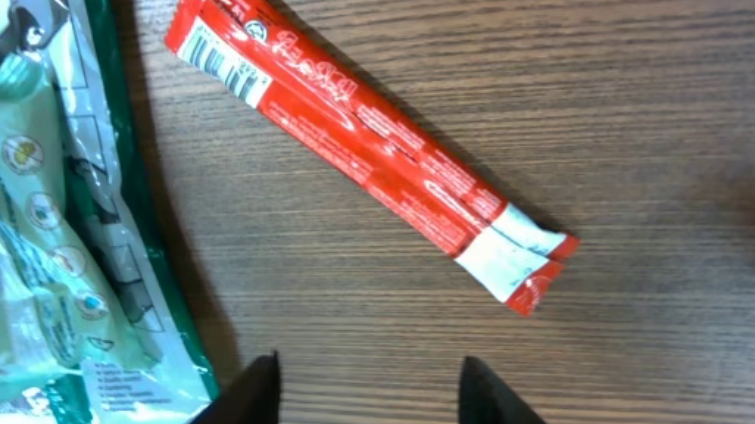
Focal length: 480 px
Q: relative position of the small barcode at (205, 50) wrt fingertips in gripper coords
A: left: 5.3 cm; up: 5.2 cm; forward: 8.7 cm
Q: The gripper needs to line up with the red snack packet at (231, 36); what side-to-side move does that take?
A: left: 4.3 cm
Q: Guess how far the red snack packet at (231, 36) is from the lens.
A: about 14.8 cm
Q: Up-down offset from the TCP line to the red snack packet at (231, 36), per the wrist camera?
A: up: 5.7 cm
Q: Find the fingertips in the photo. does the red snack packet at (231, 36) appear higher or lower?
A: higher
